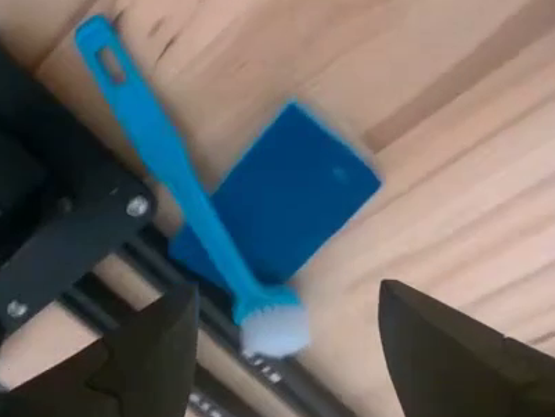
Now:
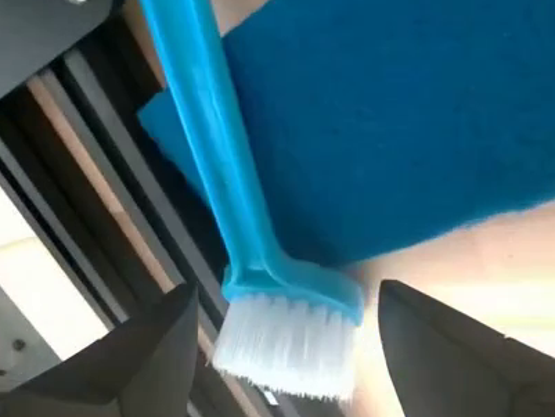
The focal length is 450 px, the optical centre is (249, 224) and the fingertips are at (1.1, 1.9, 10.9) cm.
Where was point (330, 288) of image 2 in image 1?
[285, 293]
